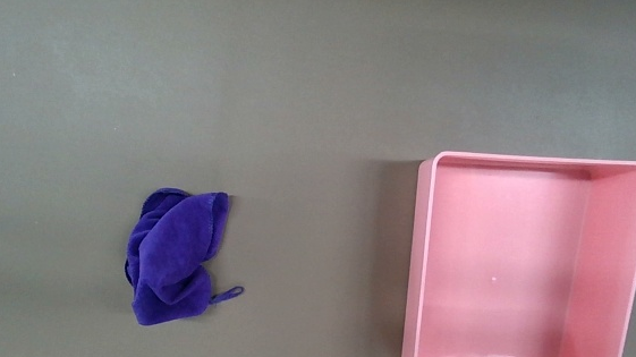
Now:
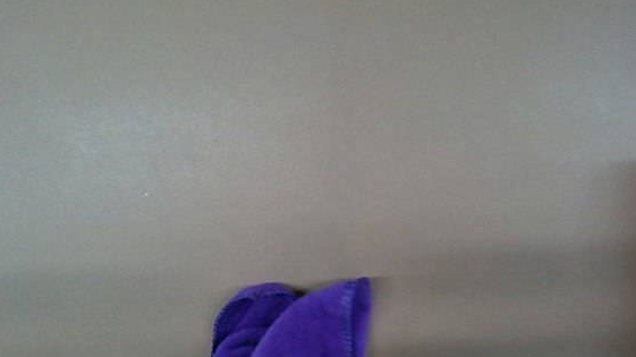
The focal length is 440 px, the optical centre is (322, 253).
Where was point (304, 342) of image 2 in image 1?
[186, 219]
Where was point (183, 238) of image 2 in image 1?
[132, 156]
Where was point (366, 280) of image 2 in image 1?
[225, 193]
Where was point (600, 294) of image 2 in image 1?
[345, 224]
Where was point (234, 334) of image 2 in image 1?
[152, 211]
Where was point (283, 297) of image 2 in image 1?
[180, 195]
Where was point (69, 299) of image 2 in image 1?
[61, 179]
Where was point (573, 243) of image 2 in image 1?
[335, 195]
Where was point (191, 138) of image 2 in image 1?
[144, 103]
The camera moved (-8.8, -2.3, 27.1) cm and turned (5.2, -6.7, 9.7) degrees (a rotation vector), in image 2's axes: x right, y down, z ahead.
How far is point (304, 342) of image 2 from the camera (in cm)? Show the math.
In image 1: (186, 219)
Lens distortion: small
Without the rotation = (186, 219) rotated by (-5.2, 6.7, -9.7) degrees = (240, 278)
Parallax in x = 240 − 304 = -64 px
Pixels from centre = 240 − 322 = -82 px
Depth = (focal length × move right − pixels from centre × move ahead) / parallax = (440 × (-8.8) − (-82) × 27.1) / (-64) = (-3872 − (-2222.2)) / (-64) = -1649.8 / (-64) = 25.8 cm
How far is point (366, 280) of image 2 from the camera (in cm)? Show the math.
In image 1: (225, 193)
Lens distortion: small
Without the rotation = (225, 193) rotated by (-5.2, 6.7, -9.7) degrees = (273, 246)
Parallax in x = 273 − 366 = -93 px
Pixels from centre = 273 − 322 = -49 px
Depth = (focal length × move right − pixels from centre × move ahead) / parallax = (440 × (-8.8) − (-49) × 27.1) / (-93) = (-3872 − (-1327.9)) / (-93) = -2544.1 / (-93) = 27.4 cm
